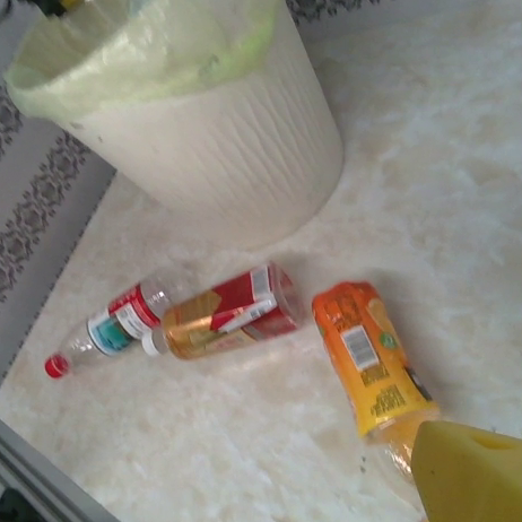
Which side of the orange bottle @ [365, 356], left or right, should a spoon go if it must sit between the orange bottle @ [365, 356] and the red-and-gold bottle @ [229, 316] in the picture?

left

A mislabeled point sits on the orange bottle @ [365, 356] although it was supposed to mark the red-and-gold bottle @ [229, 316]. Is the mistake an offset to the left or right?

right

